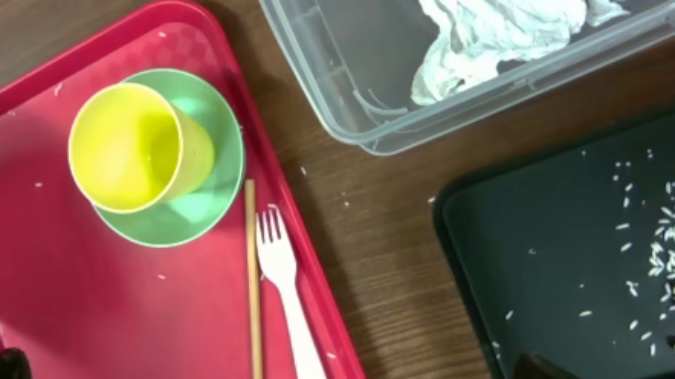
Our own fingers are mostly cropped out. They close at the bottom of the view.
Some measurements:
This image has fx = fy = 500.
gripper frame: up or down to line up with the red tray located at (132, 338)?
To aim directly at the red tray located at (132, 338), the end effector must shift, in its own frame, down.
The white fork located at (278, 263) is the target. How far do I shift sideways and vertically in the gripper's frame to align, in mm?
To center the white fork located at (278, 263) on the tool axis, the gripper moves 6 millimeters to the right and 121 millimeters down.
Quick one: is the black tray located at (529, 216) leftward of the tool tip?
No
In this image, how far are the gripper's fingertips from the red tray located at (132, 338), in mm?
326 millimeters away.
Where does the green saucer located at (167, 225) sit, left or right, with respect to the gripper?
Hmm, left.
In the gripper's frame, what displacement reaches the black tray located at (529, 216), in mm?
In the end effector's own frame, reaching the black tray located at (529, 216) takes a move of 168 millimeters to the right, 76 millimeters down and 215 millimeters forward.
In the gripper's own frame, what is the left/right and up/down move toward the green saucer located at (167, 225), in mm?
It's 71 millimeters to the left and 90 millimeters down.
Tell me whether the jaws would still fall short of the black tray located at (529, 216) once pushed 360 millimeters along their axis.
No
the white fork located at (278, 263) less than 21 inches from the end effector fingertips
Yes
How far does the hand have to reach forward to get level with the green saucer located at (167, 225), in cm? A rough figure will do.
Looks like 23 centimeters.
